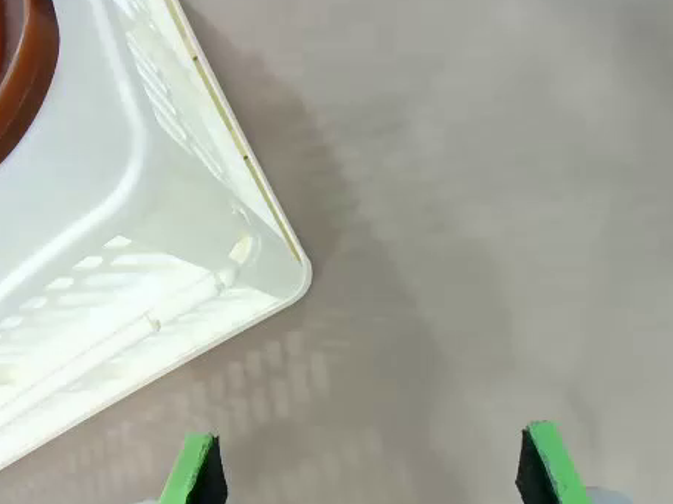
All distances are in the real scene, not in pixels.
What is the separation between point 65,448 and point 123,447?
42 millimetres

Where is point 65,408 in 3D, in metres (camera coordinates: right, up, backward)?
(-0.135, -0.075, -0.234)

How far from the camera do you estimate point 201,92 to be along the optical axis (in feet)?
0.880

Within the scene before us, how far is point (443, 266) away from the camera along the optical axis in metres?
0.251

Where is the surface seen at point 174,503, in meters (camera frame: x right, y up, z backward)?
(-0.036, -0.054, -0.105)

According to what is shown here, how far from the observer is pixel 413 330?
0.248 m

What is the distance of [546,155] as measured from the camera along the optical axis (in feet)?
0.830

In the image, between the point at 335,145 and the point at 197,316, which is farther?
the point at 335,145

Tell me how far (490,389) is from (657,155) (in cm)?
15.1

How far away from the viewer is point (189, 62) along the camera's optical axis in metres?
0.276

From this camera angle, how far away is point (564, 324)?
236 mm

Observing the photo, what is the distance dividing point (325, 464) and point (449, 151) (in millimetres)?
166

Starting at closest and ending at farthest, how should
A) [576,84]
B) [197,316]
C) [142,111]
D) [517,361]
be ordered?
1. [142,111]
2. [197,316]
3. [517,361]
4. [576,84]

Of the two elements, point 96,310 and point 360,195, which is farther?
point 360,195

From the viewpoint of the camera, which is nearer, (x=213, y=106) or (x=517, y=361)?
(x=517, y=361)

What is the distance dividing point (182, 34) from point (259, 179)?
0.348ft

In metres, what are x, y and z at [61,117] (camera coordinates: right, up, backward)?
(-0.045, 0.022, -0.078)

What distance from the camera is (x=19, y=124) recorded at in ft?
0.221

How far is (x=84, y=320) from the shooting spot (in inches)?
6.05

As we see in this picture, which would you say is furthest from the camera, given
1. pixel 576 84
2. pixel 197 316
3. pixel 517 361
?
pixel 576 84

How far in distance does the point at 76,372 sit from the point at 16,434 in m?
0.096

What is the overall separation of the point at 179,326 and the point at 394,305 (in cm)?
10.1

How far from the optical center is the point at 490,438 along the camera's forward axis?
0.759 feet
